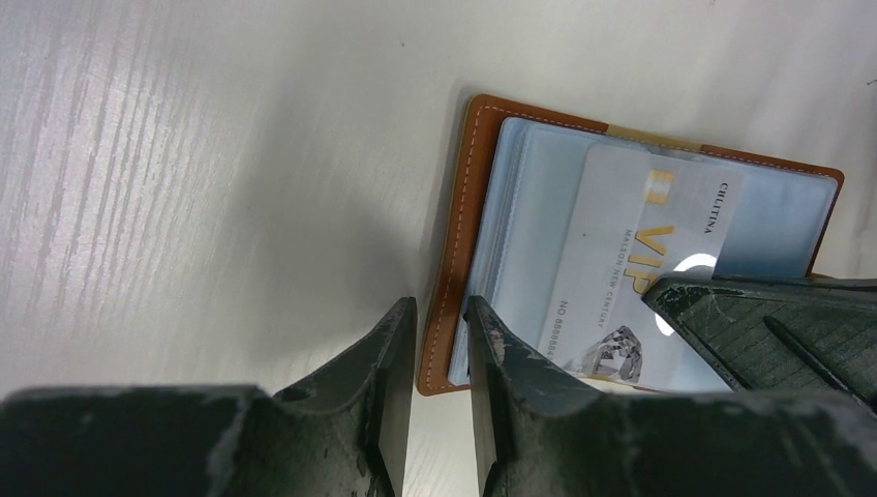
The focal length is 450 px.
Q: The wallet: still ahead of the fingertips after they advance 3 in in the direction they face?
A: No.
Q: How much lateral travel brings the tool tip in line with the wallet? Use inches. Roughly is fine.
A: 1 to the right
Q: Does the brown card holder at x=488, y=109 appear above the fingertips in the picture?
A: Yes.
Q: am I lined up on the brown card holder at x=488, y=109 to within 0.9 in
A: No.
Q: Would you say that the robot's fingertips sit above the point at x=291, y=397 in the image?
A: Yes.
